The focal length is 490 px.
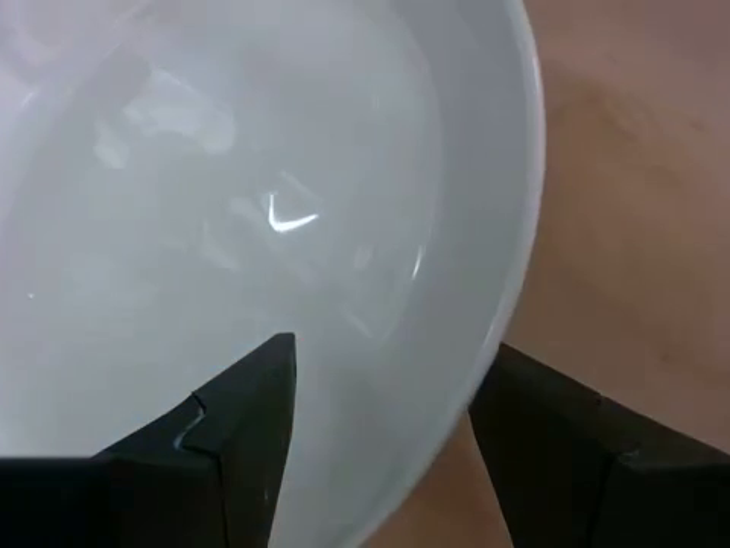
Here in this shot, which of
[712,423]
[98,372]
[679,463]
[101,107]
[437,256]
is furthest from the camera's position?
[101,107]

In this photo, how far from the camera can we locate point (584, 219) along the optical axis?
0.113m

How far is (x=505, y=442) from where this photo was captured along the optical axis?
87 mm

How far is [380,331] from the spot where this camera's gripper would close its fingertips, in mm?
12

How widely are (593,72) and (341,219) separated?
0.071 metres

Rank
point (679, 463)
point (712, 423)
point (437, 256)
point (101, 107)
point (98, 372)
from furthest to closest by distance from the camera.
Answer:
1. point (101, 107)
2. point (98, 372)
3. point (437, 256)
4. point (712, 423)
5. point (679, 463)

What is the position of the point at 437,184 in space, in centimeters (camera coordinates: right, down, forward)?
(1.8, -2.2, 12.2)

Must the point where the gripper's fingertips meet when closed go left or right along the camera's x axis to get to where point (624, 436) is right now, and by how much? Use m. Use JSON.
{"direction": "right", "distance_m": 0.026}

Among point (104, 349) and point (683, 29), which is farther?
point (104, 349)

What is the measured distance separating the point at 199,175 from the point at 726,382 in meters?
0.143

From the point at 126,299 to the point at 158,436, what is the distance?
10.4cm

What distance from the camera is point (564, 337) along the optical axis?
10.8cm

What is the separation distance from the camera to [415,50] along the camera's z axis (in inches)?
5.14

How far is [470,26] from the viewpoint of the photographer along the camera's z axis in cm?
11.9

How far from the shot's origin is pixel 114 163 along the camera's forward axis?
16.7 centimetres

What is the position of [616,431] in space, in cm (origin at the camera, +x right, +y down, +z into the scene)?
(3.3, 2.1, 6.6)

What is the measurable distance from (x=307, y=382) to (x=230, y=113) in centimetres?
8.7

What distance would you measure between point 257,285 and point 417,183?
5.1 cm

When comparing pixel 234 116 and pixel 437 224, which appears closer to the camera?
pixel 437 224

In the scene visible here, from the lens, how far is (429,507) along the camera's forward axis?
11.0cm

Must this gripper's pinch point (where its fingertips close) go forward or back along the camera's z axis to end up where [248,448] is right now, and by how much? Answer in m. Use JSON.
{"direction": "back", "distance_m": 0.041}

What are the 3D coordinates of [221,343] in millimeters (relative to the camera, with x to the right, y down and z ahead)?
(-40, 19, 137)

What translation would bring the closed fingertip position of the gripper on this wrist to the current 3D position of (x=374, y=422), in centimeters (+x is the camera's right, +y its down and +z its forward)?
(-0.5, 1.7, 0.5)

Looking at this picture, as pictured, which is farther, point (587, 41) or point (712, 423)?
point (587, 41)

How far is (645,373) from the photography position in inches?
3.98

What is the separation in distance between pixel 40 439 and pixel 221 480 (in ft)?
0.415

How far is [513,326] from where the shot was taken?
4.45 inches
